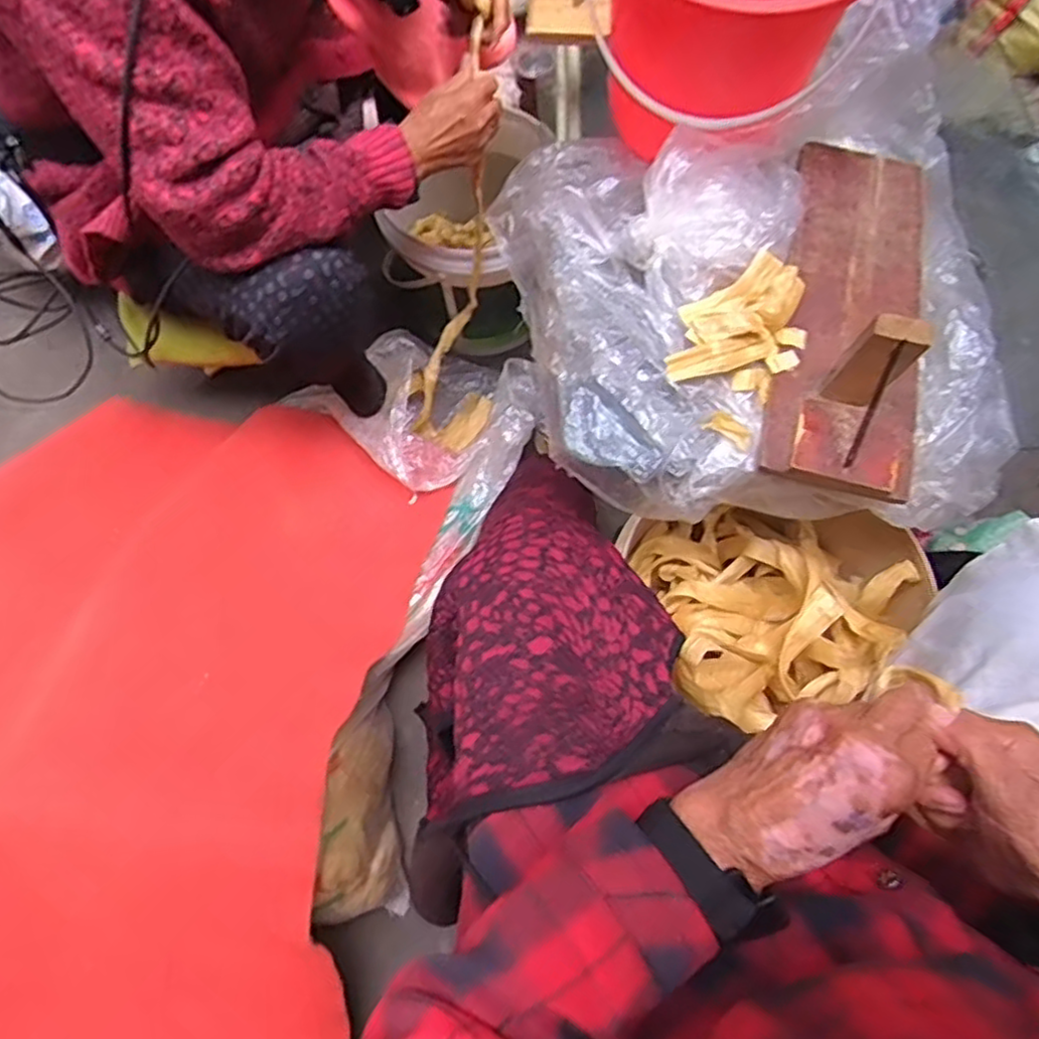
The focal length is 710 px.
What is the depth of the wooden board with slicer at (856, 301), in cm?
59.2
